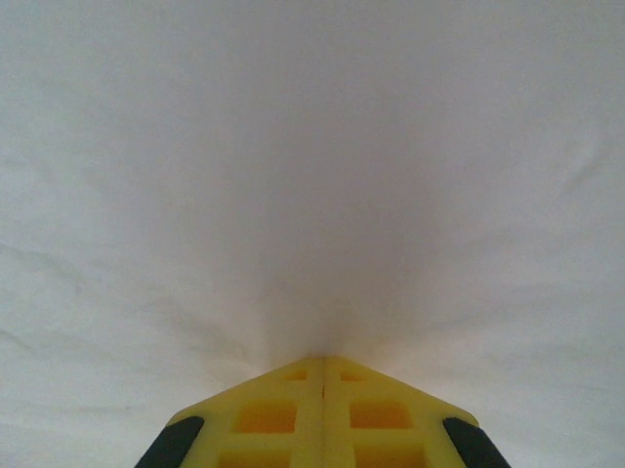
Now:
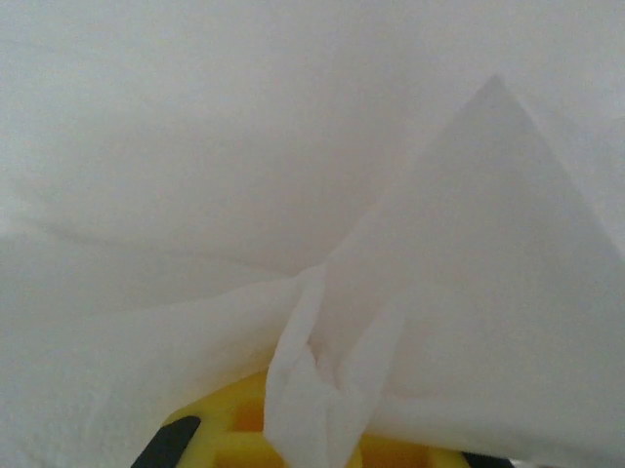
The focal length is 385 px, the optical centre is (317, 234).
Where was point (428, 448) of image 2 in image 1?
on the gripper
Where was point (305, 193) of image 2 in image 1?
hidden
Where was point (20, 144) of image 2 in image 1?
out of view
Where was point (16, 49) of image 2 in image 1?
out of view
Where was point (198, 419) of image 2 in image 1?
on the gripper
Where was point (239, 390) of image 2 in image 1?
on the gripper
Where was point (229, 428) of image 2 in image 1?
on the gripper
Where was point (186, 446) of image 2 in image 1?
on the gripper
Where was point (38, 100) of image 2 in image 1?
out of view
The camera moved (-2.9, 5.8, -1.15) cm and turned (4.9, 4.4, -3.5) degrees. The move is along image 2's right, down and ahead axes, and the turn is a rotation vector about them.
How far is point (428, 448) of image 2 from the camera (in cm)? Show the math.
In image 1: it moves with the camera, so can't triangulate
Depth by eye ≈ 5.6 cm
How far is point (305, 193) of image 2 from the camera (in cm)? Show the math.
In image 1: hidden, so can't triangulate
Depth by eye ≈ 10.5 cm
